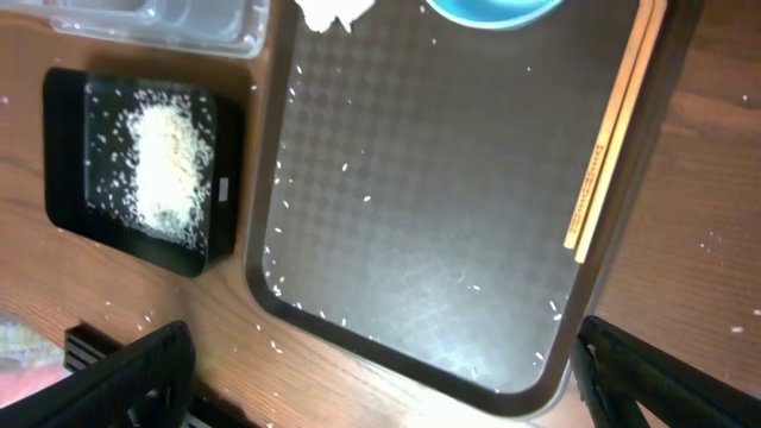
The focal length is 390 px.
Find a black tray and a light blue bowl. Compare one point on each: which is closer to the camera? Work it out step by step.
Black tray: at (453, 111), depth ≈ 29.6 cm
Light blue bowl: at (497, 19), depth ≈ 24.3 cm
Compare the depths: 24.3 < 29.6
Closer to the camera: light blue bowl
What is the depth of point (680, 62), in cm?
23.7
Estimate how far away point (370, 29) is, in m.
0.314
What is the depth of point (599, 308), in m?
0.273
